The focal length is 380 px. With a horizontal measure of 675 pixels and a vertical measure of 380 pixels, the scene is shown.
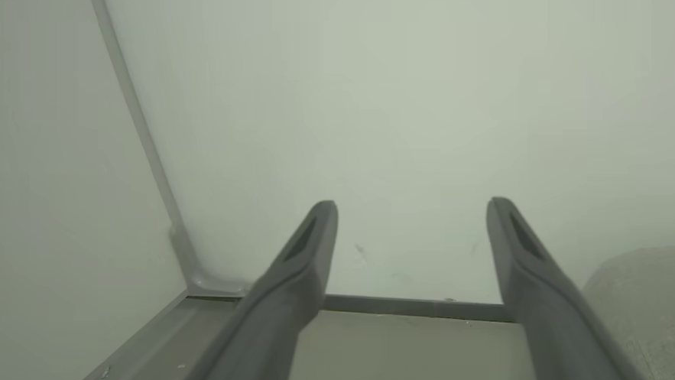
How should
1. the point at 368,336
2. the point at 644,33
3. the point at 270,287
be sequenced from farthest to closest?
1. the point at 368,336
2. the point at 644,33
3. the point at 270,287

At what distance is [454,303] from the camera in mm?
849

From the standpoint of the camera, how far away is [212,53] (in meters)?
0.837

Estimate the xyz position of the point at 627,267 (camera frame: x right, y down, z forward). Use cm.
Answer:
(34.6, 9.3, 40.7)

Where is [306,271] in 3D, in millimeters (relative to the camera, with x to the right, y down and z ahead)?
(-7, 19, 89)

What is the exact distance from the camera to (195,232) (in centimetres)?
106.8

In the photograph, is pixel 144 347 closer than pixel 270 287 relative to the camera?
No

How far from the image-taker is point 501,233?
3.71 inches

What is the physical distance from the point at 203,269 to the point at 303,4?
0.750 m

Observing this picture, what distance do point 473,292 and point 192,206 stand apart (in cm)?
73.6

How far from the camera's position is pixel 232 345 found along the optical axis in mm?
72

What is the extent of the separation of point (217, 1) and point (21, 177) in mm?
484

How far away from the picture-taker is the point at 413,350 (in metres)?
0.802

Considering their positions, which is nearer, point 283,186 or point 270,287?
point 270,287

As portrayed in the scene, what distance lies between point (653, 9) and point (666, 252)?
0.373 meters

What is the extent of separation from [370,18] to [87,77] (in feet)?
2.007

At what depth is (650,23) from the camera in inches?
20.22

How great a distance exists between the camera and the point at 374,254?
2.897ft

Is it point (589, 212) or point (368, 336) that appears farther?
point (368, 336)

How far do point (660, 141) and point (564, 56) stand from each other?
22.2cm

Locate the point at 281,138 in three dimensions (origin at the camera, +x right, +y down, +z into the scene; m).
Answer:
(-0.120, -0.111, 0.854)

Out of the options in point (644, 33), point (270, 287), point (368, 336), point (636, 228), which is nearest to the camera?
point (270, 287)

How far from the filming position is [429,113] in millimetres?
706
